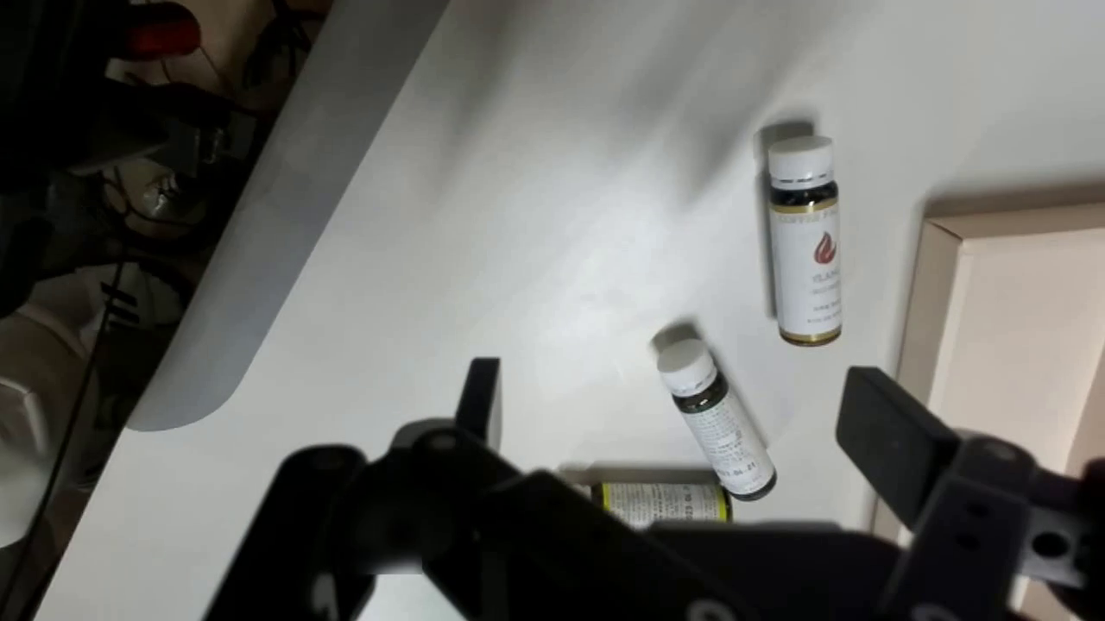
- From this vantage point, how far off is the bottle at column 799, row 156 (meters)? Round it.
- About 0.22 meters
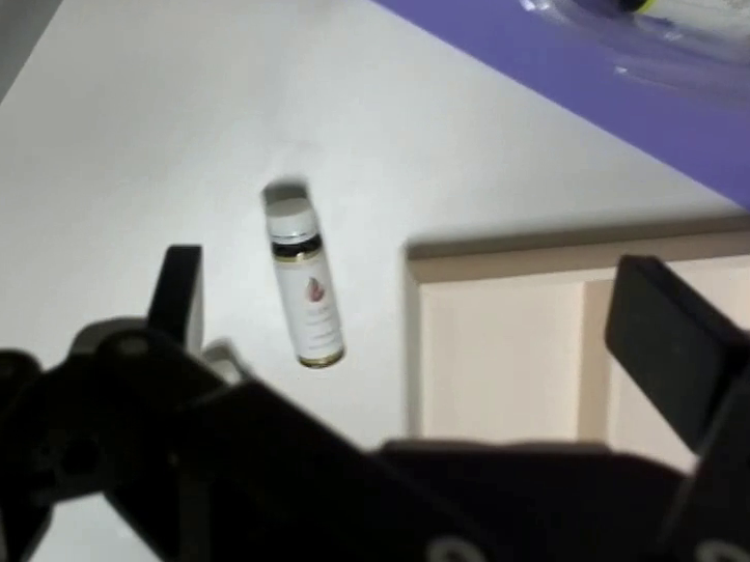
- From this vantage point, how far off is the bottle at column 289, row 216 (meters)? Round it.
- About 0.33 meters
